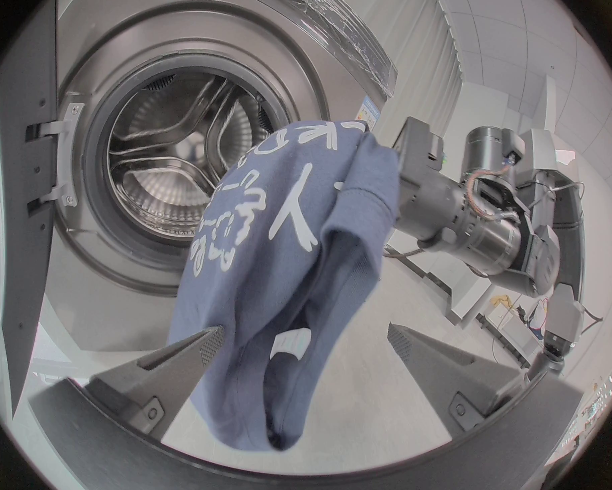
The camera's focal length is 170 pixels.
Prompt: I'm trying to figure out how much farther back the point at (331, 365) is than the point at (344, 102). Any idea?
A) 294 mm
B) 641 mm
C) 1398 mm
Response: A

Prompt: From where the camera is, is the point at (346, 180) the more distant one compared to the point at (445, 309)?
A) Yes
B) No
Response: B

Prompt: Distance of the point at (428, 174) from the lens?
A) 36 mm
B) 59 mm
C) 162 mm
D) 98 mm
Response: D

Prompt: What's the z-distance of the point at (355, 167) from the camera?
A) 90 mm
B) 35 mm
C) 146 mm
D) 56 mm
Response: A

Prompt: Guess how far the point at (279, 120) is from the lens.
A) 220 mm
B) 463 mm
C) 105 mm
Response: A

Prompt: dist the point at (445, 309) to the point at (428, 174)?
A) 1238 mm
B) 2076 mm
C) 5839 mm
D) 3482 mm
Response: B

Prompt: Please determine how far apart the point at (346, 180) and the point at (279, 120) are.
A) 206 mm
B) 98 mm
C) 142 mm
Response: A

